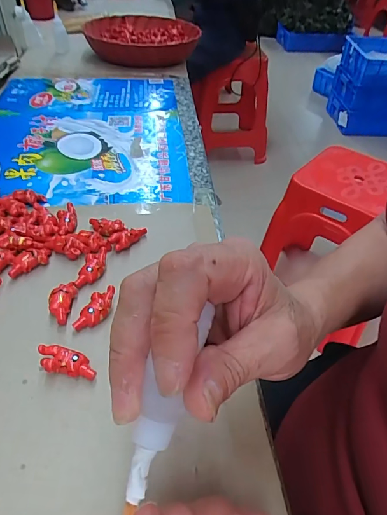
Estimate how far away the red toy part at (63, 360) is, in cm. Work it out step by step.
Opposite edges: (40, 361), (96, 372)
True span ≈ 4.0 cm
Apparent span = √((96 − 40)² + (372 − 361)²) = 57 px
Focal length ≈ 370 px
Distance = focal length × true span / apparent span = 370 × 4.0 / 57 = 26.0 cm
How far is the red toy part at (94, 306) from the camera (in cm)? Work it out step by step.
Opposite edges: (110, 285), (79, 331)
True span ≈ 4.4 cm
Apparent span = √((110 − 79)² + (331 − 285)²) = 55 px
Distance = focal length × true span / apparent span = 370 × 4.4 / 55 = 29.6 cm
